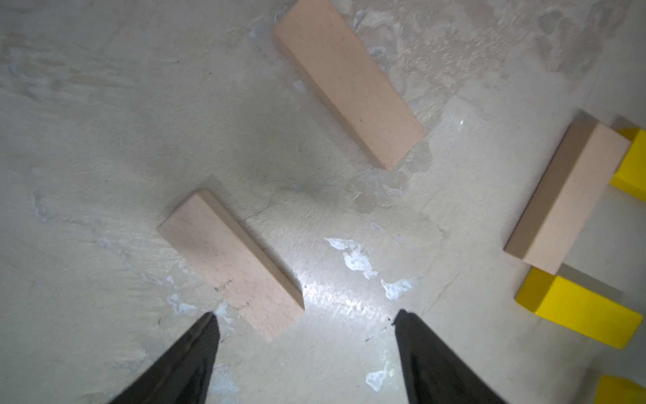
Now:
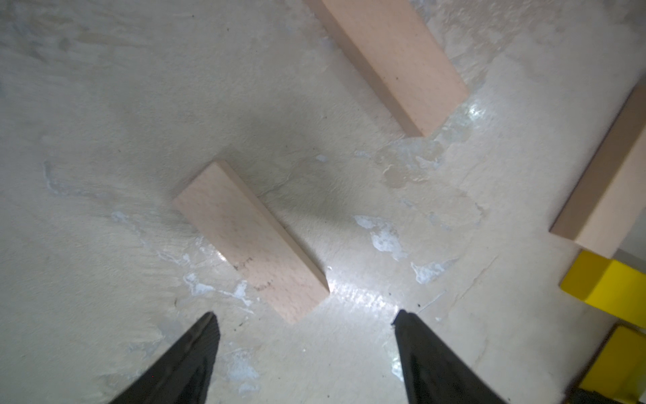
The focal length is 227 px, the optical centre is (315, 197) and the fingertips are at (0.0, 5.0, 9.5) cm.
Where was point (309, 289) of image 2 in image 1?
[285, 307]
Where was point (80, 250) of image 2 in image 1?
[66, 274]
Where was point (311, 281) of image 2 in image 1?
[287, 301]
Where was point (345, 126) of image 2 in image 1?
[318, 158]
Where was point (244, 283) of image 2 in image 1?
[225, 302]
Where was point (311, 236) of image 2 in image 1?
[288, 257]
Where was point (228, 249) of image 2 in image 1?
[209, 273]
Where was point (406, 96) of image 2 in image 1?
[370, 135]
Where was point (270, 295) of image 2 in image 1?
[248, 314]
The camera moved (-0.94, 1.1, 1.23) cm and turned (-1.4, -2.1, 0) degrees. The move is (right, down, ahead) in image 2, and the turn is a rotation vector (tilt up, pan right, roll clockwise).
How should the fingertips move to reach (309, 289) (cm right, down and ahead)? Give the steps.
In image 1: (285, 307)
Lens distortion: small
With the camera's turn undone = (285, 307) rotated by (1.4, 2.1, 0) degrees = (294, 300)
Shift in x = 294 - 309 = -15 px
Pixels from centre = 294 - 315 = -21 px
Depth = (focal length · move right - pixels from centre · move ahead) / shift = (227 · (-0.94) - (-21) · 1.23) / (-15) = (-213.38 - (-25.83)) / (-15) = -187.55 / (-15) = 12.5 cm
Right of the camera ≈ -0.3 cm
Down from the camera ≈ 4.8 cm
Offset = (right, down, depth) - fingertips = (-0.3, 4.8, 12.5) - (0.0, 5.0, 9.5) = (-0.3, -0.2, 3.0) cm
Would the fingertips close on that exact spot? no
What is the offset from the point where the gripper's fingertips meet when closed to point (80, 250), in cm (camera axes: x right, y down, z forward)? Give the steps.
In image 1: (66, 274)
Lens distortion: small, but non-square pixels can throw off triangulation
Depth ≈ 12.3 cm
Right of the camera ≈ -12.8 cm
Down from the camera ≈ 2.7 cm
Offset = (right, down, depth) - fingertips = (-12.8, 2.7, 12.3) - (0.0, 5.0, 9.5) = (-12.8, -2.3, 2.8) cm
Would the fingertips close on that exact spot? no
